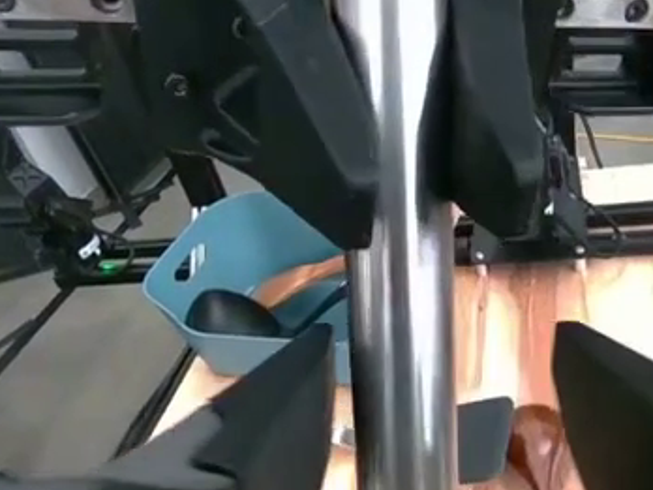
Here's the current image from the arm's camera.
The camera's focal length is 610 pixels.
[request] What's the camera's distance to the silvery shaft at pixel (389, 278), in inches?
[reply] 3.8 in
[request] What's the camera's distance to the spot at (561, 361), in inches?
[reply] 3.9 in
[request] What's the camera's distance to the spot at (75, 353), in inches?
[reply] 87.5 in
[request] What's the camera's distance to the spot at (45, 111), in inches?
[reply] 5.8 in
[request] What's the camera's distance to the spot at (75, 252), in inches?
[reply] 34.7 in
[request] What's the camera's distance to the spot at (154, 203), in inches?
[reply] 121.5 in
